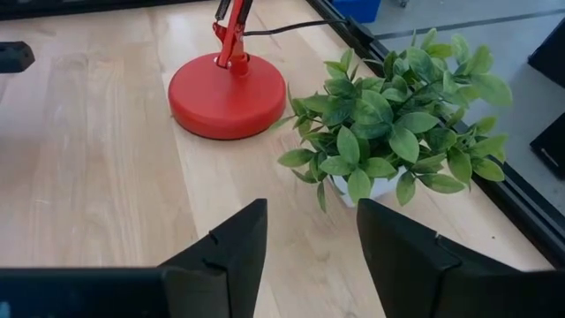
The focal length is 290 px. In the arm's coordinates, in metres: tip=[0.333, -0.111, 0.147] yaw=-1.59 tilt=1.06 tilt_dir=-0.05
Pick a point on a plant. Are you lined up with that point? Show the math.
Plant: at (373, 128)
Spot straight below the gripper: (287, 308)
Error right in the picture ≈ 0.048 m
Error up in the picture ≈ 0.078 m
Picture right, in the arm's axes = (cos(yaw), sin(yaw)) = (cos(-1.59), sin(-1.59)) = (-0.019, -1.000)
Picture up, in the arm's axes = (-sin(yaw), cos(yaw)) = (1.000, -0.019)
Move = error right × picture right + error up × picture up = 0.048 × (-0.019, -1.000) + 0.078 × (1.000, -0.019) = (0.077, -0.049) m
Goal = tip + move = (0.333, -0.111) + (0.077, -0.049) = (0.410, -0.160) m
Length of the move = √(0.077² + (-0.049)²) = 0.091 m
Lined up (within 0.02 m)? 0.091 ≥ 0.02, so no
